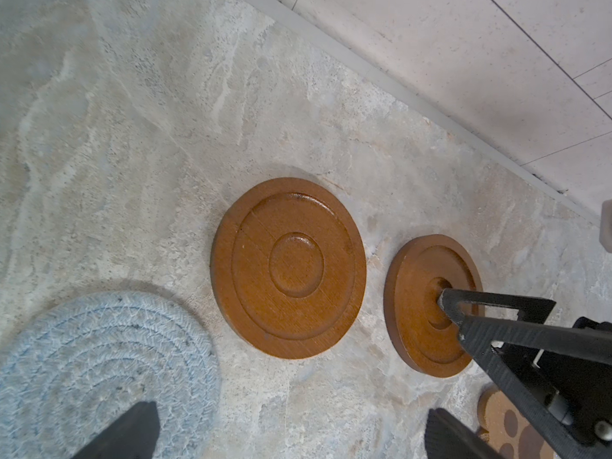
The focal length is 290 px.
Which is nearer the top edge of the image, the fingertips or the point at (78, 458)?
the fingertips
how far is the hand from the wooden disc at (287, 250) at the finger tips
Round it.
11 cm
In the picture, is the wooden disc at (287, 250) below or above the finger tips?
above
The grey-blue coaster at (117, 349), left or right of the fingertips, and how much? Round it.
left 9 cm
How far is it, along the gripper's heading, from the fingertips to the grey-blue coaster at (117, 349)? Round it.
5 cm
